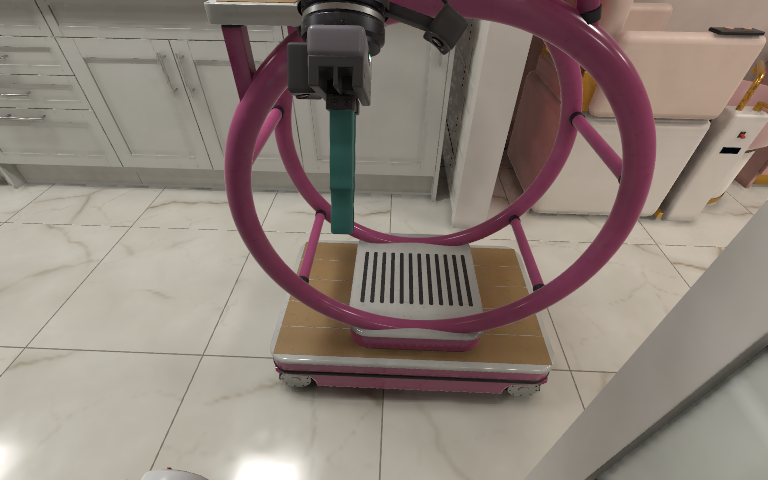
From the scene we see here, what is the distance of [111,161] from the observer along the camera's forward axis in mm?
1769

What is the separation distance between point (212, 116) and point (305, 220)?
0.606 metres

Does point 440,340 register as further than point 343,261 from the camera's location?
No

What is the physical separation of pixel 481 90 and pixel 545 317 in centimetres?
84.8

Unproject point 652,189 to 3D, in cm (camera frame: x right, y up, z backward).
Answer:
(122.1, 23.0, -165.2)

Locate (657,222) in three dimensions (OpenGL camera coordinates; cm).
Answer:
(131.7, 8.4, -175.0)

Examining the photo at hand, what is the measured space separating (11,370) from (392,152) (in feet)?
5.132

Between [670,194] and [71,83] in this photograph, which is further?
[670,194]

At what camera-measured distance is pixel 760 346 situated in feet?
0.929

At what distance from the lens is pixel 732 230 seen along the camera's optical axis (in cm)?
171.1

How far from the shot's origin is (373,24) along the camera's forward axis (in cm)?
26.1

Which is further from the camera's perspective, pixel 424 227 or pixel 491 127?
pixel 424 227

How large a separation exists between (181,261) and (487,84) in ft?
4.548

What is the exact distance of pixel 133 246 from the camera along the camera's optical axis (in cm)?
158.5

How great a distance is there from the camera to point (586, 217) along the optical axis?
1.774 meters

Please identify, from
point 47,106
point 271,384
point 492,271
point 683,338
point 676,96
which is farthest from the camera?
point 47,106

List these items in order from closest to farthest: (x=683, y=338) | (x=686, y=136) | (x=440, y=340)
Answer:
1. (x=683, y=338)
2. (x=440, y=340)
3. (x=686, y=136)

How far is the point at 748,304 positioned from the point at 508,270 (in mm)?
964

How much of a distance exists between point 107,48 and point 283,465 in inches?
64.77

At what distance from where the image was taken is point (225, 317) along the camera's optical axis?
131.2 centimetres

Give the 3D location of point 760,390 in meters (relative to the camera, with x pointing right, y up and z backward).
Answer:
(0.296, -0.118, -0.286)

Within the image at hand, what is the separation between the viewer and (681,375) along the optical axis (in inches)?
13.74

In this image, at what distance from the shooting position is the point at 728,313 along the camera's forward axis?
0.303 meters
